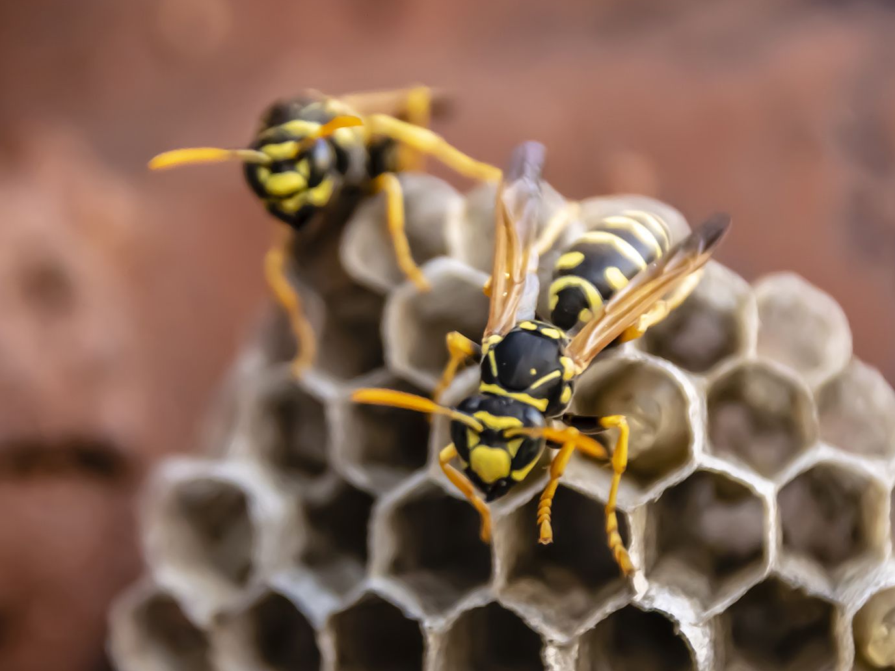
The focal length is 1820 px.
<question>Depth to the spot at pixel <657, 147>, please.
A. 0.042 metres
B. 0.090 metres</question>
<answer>B.</answer>
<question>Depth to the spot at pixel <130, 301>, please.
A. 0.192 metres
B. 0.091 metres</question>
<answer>B.</answer>
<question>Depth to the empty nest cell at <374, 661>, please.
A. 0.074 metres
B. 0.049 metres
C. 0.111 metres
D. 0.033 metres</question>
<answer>A.</answer>
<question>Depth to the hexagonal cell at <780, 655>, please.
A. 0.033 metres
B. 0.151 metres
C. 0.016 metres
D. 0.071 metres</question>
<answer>D.</answer>
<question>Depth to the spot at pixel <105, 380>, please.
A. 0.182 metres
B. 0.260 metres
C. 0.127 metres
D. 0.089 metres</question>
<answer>D.</answer>
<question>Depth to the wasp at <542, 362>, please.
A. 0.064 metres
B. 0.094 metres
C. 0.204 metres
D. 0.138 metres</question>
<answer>A.</answer>
